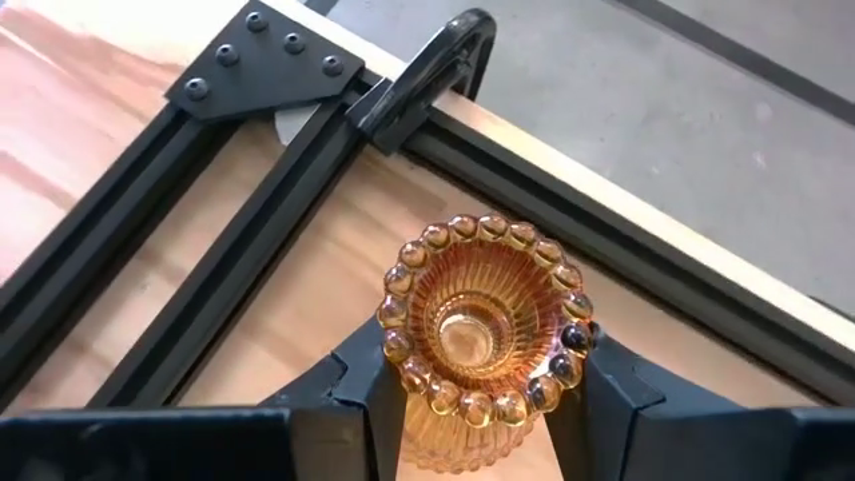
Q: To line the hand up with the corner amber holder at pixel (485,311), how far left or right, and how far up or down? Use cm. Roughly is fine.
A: Right by 0 cm and up by 1 cm
